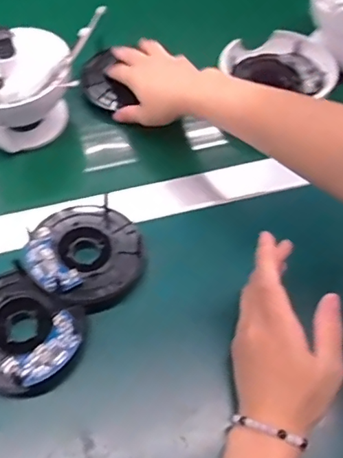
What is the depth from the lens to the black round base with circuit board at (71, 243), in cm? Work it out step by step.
Edges: (74, 206), (110, 307)
True size parallel to the image plane ≈ 9.4 cm
Size in the image = √((110 - 74)² + (307 - 206)²) = 107 px
Focal length ≈ 520 px
Depth = focal length · true size / size in the image = 520 · 9.4 / 107 = 45.7 cm
